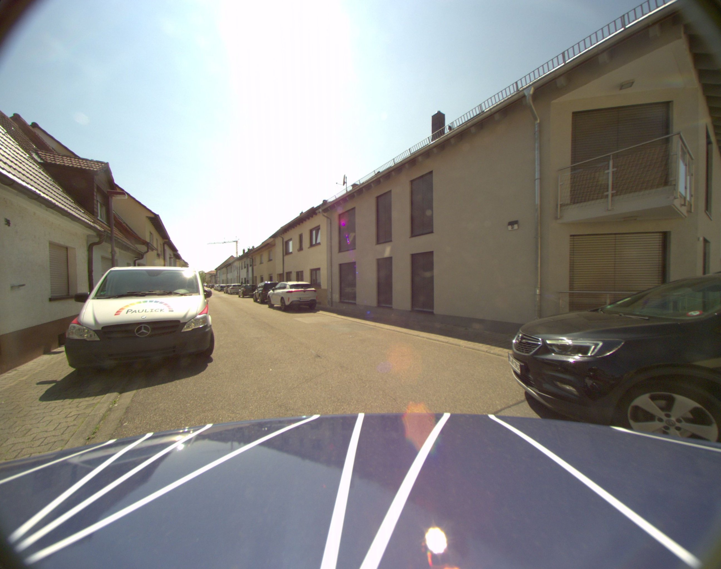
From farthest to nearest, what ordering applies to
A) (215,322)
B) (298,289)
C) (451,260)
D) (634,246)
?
(298,289) → (215,322) → (451,260) → (634,246)

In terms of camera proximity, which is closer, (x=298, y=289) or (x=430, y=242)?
(x=430, y=242)

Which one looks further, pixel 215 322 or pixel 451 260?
pixel 215 322

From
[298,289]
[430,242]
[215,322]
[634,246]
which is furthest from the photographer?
[298,289]

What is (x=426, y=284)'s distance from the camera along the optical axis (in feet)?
30.6

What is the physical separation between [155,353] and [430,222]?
8365 millimetres

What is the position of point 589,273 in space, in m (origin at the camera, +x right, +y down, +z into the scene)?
(5.31, -0.31, 5.91)

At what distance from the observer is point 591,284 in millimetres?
5940

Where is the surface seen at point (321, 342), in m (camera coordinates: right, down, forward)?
(-1.07, 1.47, 6.74)

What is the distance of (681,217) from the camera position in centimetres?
480

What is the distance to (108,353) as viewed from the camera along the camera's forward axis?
147 inches

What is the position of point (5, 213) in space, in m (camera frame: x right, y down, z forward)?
(-6.29, -1.31, 4.47)

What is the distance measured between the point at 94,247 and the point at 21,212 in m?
3.49

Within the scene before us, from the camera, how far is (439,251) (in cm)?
864

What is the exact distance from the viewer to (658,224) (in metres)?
5.32

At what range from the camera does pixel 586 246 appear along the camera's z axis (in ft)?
19.4

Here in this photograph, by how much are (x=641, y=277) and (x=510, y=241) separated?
2.78 m

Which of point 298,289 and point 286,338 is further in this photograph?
point 298,289

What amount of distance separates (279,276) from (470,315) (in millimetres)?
22104

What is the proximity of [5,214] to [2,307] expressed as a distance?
64.5 inches

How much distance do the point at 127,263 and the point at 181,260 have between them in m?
33.9

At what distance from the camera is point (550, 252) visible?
19.6ft

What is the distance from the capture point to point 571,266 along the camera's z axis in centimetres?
588
